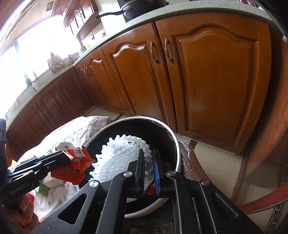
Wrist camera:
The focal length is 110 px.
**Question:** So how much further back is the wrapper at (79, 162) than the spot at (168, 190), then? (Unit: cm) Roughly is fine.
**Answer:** 8 cm.

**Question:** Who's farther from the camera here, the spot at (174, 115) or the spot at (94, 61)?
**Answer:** The spot at (94, 61).

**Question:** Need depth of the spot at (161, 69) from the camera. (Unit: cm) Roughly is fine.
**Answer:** 48 cm.

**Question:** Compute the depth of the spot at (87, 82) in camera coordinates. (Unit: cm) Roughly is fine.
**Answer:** 117 cm.

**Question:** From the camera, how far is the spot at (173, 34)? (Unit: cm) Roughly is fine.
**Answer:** 32 cm.

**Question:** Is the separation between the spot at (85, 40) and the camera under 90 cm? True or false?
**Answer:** False.

